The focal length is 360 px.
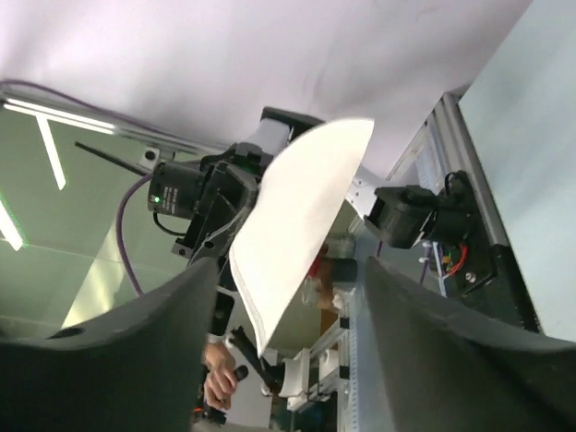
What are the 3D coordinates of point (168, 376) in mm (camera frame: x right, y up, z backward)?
(-30, -40, -90)

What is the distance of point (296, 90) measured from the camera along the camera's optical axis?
2.451ft

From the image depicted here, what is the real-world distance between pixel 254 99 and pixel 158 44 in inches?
8.26

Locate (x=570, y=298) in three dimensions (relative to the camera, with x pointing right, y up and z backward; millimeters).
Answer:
(288, -84, -358)

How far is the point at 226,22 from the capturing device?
25.70 inches

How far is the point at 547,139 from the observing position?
0.436 m

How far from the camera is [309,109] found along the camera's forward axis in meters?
0.780

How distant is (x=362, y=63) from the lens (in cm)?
69.2

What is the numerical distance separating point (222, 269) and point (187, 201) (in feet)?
0.328

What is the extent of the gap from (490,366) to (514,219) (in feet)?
1.591

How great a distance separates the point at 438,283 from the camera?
0.590 metres

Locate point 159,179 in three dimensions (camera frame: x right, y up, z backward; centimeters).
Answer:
(-13.1, 3.7, -36.9)

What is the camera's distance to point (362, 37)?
2.146 feet

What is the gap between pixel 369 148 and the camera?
85.1 centimetres

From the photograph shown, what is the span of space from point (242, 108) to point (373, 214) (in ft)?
1.379

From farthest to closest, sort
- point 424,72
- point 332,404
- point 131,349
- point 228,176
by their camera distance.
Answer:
point 332,404 > point 424,72 > point 228,176 > point 131,349

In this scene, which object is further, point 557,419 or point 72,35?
point 72,35

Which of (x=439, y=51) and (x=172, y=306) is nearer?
(x=172, y=306)

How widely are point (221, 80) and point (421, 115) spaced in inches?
16.89

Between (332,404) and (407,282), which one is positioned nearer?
(407,282)

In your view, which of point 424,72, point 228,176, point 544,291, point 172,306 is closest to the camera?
point 172,306

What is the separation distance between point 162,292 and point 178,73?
735mm

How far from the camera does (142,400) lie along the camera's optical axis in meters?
0.075
